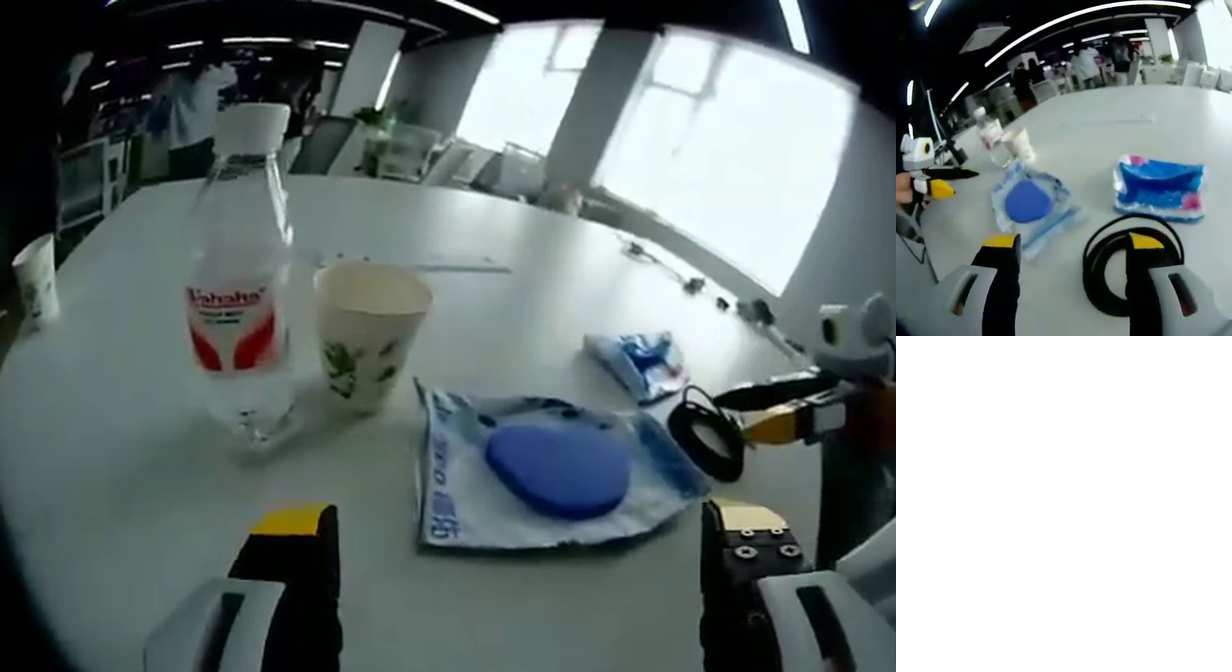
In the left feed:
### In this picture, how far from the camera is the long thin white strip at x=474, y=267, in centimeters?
Approx. 49.5 cm

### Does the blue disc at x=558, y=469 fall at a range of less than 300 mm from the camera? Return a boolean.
True

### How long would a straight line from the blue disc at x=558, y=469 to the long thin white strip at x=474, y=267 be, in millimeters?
Approx. 346 mm

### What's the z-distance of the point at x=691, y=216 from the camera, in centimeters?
Approx. 191.3 cm

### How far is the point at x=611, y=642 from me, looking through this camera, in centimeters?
Approx. 11.5 cm

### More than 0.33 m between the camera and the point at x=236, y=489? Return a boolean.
False

